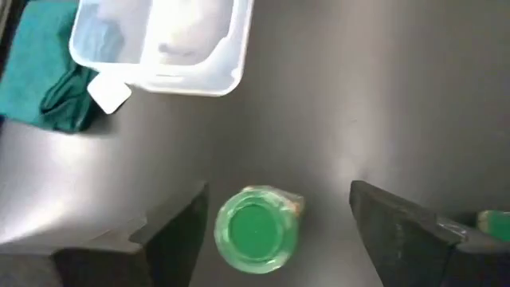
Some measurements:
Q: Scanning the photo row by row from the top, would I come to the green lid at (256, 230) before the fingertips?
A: nope
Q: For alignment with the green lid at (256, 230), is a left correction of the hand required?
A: yep
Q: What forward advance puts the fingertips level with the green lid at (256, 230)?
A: around 1.8 cm
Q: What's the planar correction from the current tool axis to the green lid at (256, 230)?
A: left 1.1 cm / down 3.5 cm
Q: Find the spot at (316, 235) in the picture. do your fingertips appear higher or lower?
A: higher
